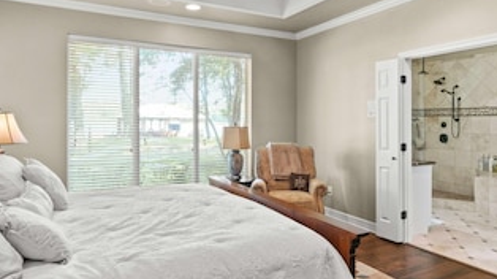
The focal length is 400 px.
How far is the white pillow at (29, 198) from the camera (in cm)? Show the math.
Endpoints: (8, 202), (53, 215)
True span ≈ 27.1 cm
Apparent span = √((53 − 8)² + (215 − 202)²) = 47 px
Depth = focal length × true span ÷ apparent span = 400 × 27.1 ÷ 47 = 230.6 cm
